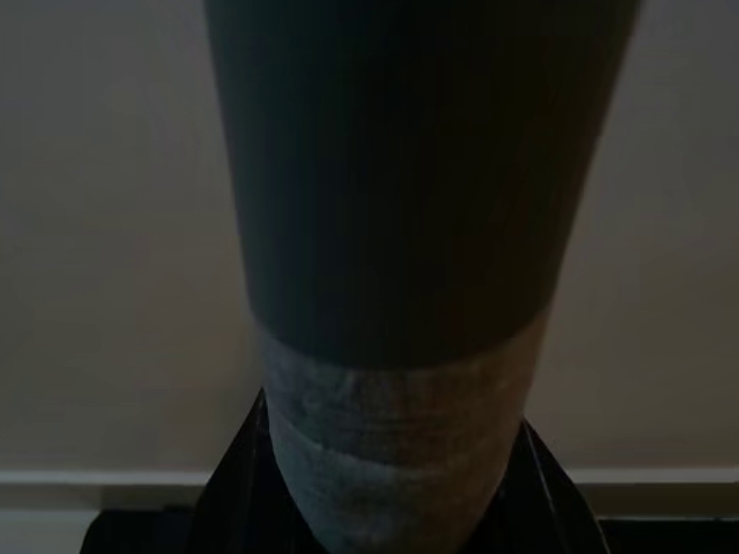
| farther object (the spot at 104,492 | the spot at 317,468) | spot at 104,492 |
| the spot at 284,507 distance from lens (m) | 0.06 |
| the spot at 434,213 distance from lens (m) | 0.06 |
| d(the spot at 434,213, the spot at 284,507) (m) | 0.03 |
